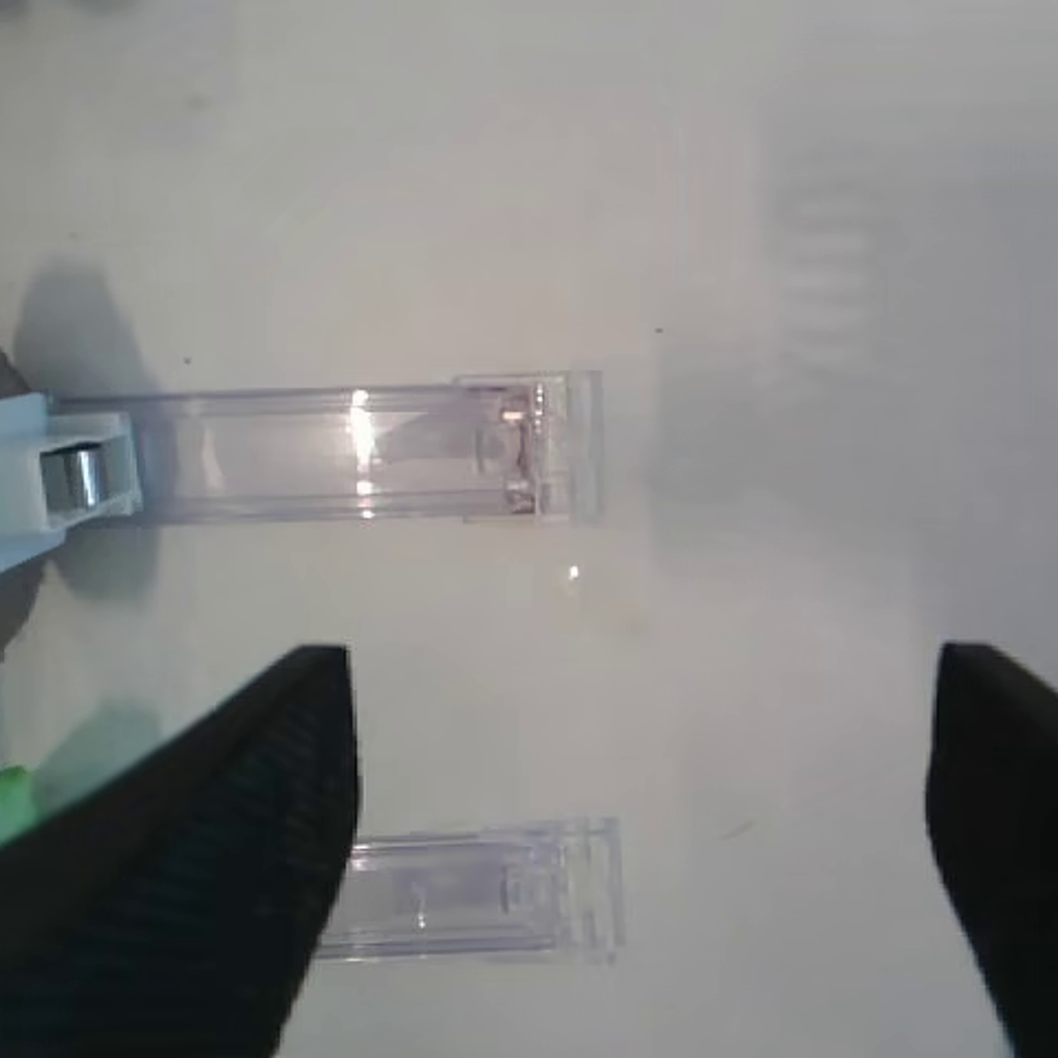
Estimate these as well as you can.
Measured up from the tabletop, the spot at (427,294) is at 0mm.
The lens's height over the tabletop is 280mm.
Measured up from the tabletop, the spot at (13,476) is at 43mm.
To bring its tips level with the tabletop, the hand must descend 164mm.
